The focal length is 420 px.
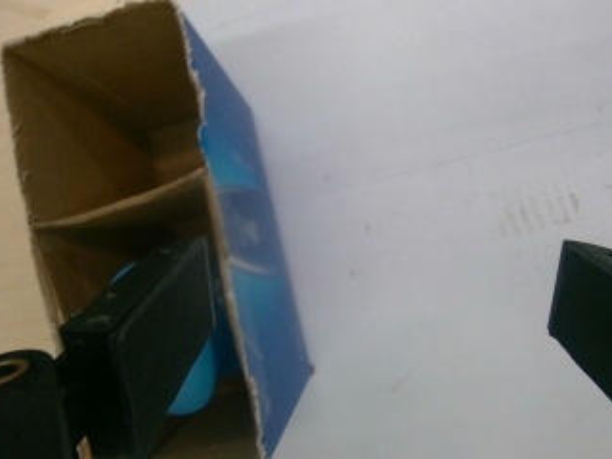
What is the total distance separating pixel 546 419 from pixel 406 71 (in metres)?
0.332

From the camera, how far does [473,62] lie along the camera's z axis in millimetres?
371

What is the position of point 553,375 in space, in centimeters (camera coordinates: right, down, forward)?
(21.4, 12.6, 34.0)

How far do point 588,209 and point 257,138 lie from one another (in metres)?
0.303

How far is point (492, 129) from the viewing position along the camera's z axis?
1.194ft

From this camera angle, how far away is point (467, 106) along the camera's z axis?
369mm

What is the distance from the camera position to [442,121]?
370 millimetres

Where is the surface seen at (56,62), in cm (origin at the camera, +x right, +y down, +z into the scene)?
(-14.6, -9.9, 25.5)

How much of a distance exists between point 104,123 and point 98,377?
28.4 centimetres

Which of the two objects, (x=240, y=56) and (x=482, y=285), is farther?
(x=240, y=56)

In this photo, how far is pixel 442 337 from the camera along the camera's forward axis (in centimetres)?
35.5

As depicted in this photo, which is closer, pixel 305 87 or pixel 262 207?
pixel 262 207

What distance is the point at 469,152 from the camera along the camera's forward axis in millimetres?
365

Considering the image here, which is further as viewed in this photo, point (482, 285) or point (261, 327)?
point (482, 285)

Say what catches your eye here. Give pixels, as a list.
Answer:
- box [253,249]

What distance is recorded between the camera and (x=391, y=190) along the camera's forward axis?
0.371 m

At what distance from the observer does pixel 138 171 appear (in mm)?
338

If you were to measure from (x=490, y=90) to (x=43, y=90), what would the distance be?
344 millimetres
